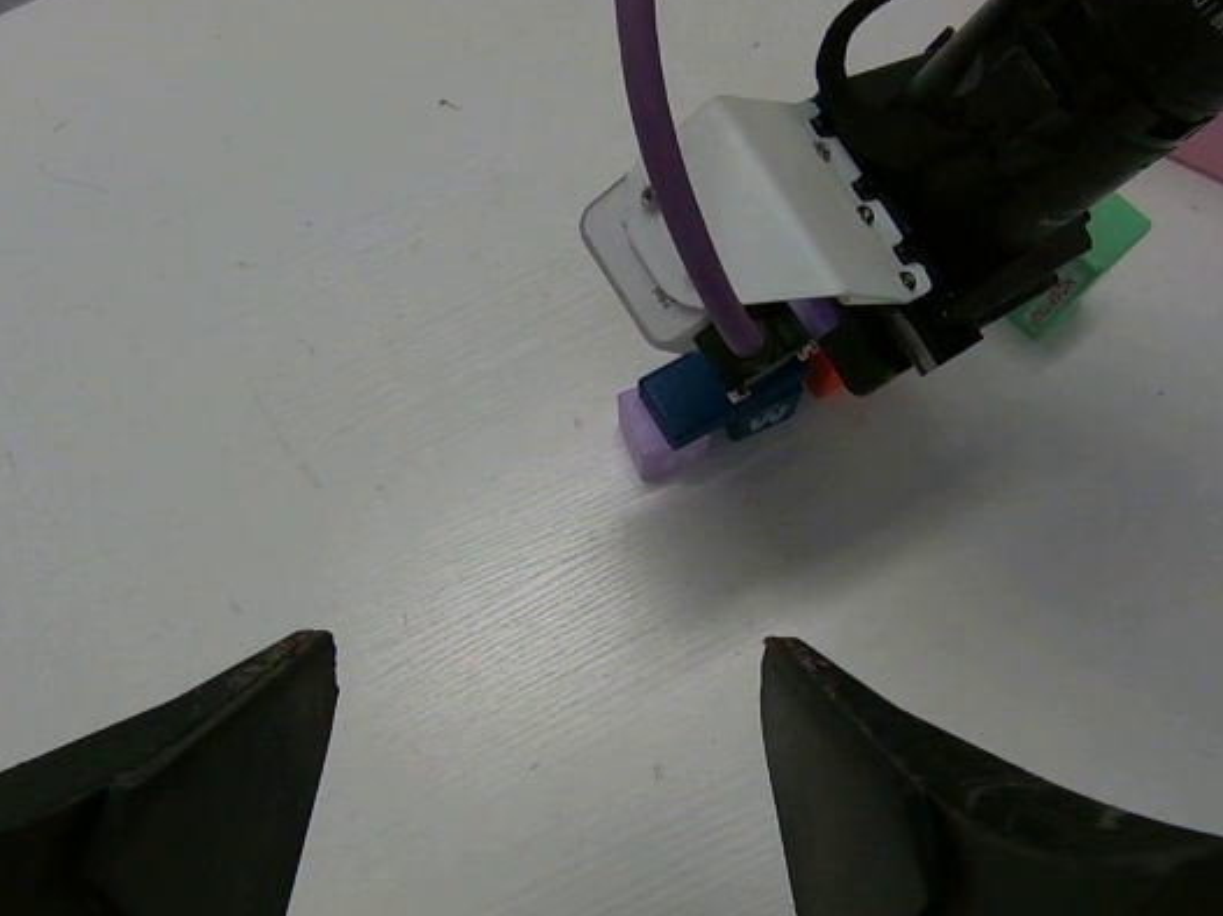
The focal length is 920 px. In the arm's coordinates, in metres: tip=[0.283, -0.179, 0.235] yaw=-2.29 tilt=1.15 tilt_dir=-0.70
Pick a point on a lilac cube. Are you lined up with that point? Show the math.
Lilac cube: pixel (647, 445)
Going straight down, the gripper lands at: (586, 743)
Error right in the image ≈ 0.025 m
Error up in the image ≈ 0.113 m
Image right, in the arm's axes = (cos(yaw), sin(yaw)) = (cos(-2.29), sin(-2.29)) = (-0.659, -0.752)
Image up, in the arm's axes = (-sin(yaw), cos(yaw)) = (0.752, -0.659)
Move = error right × image right + error up × image up = 0.025 × (-0.659, -0.752) + 0.113 × (0.752, -0.659) = (0.069, -0.093) m
Goal = tip + move = (0.283, -0.179) + (0.069, -0.093) = (0.352, -0.272) m
Length of the move = √(0.069² + (-0.093)²) = 0.116 m
Lined up (within 0.02 m)? 0.116 ≥ 0.02, so no
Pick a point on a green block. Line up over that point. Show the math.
Green block: pixel (1117, 224)
Going straight down, the gripper lands at: (586, 743)
Error right in the image ≈ 0.200 m
Error up in the image ≈ 0.186 m
Image right, in the arm's axes = (cos(yaw), sin(yaw)) = (cos(-2.29), sin(-2.29)) = (-0.659, -0.752)
Image up, in the arm's axes = (-sin(yaw), cos(yaw)) = (0.752, -0.659)
Move = error right × image right + error up × image up = 0.200 × (-0.659, -0.752) + 0.186 × (0.752, -0.659) = (0.008, -0.273) m
Goal = tip + move = (0.283, -0.179) + (0.008, -0.273) = (0.291, -0.452) m
Length of the move = √(0.008² + (-0.273)²) = 0.273 m
Lined up before moving (within 0.02 m)? 0.273 ≥ 0.02, so no
